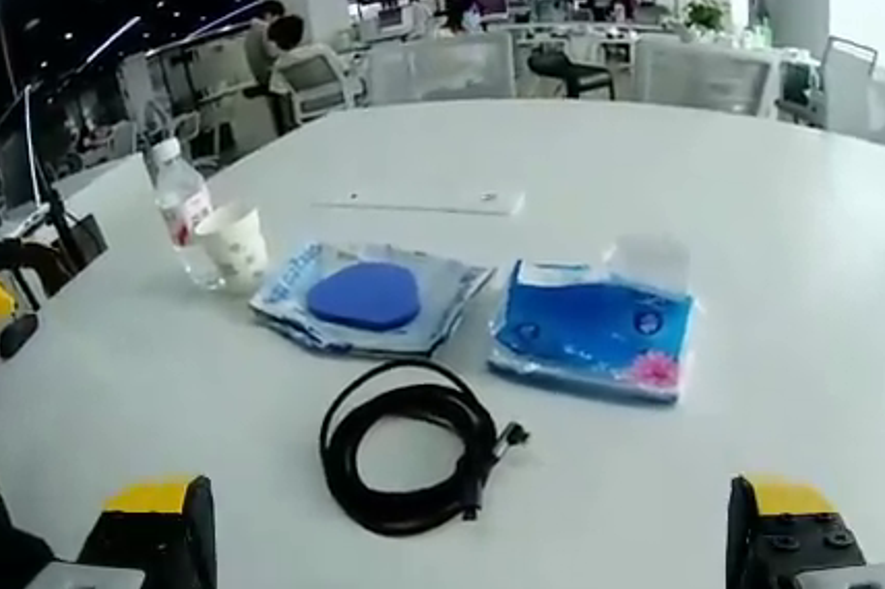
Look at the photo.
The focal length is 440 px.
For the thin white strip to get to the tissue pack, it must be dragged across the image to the right.
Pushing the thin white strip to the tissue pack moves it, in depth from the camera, closer
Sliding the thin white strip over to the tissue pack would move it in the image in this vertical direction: down.
